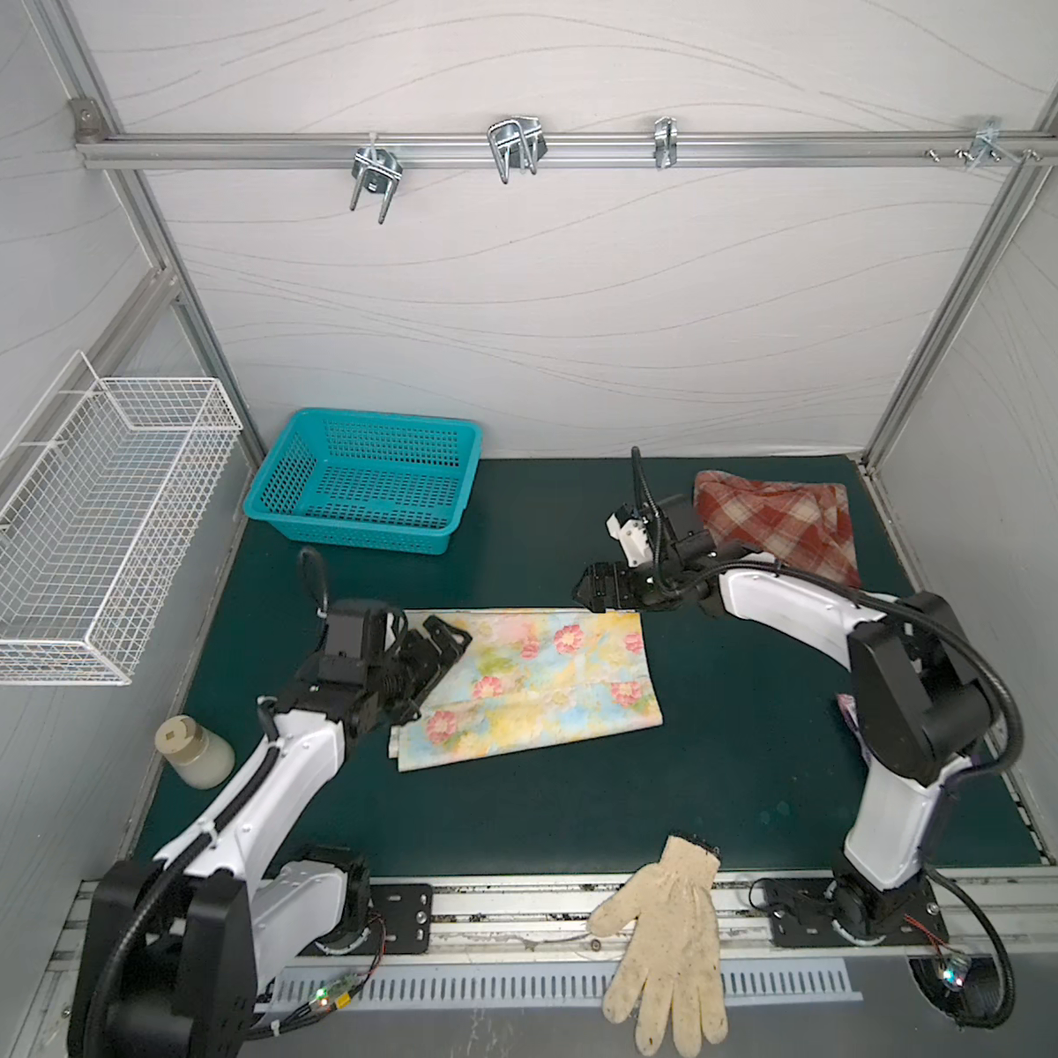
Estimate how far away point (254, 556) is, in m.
1.095
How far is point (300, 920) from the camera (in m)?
0.562
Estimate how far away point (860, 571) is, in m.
1.069
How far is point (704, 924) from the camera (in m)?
0.742
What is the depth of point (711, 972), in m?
0.717
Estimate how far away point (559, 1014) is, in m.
0.698
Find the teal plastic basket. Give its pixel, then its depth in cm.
(361, 480), 120.5 cm
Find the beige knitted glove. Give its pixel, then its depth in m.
(669, 969), 0.719 m
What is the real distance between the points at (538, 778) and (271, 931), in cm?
41.5
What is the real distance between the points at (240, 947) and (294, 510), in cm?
82.6
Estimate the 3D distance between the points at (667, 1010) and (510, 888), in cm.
21.1
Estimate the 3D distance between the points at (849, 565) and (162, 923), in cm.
100.5
